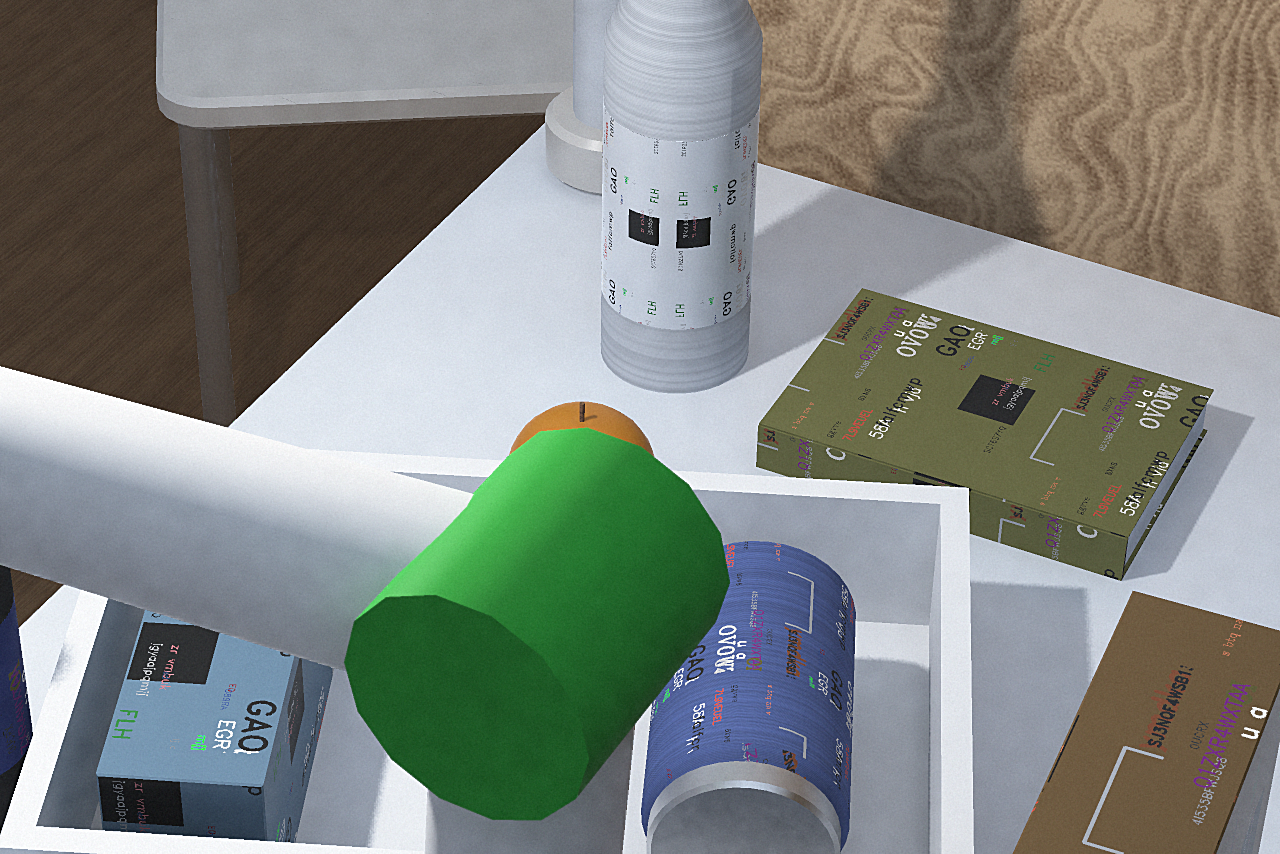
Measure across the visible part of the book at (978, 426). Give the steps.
True span ≈ 19.2 cm
Endpoints: (799, 370), (1174, 487)
Apparent span = √((1174 − 799)² + (487 − 370)²) = 393 px
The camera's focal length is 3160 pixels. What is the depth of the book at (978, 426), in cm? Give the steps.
Depth = focal length × true span / apparent span = 3160 × 19.2 / 393 = 154.4 cm
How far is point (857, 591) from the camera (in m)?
1.443
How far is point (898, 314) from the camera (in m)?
1.606
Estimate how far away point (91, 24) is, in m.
3.497
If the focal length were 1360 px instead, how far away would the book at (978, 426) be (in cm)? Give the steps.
Depth = focal length × true span / apparent span = 1360 × 19.2 / 393 = 66.4 cm
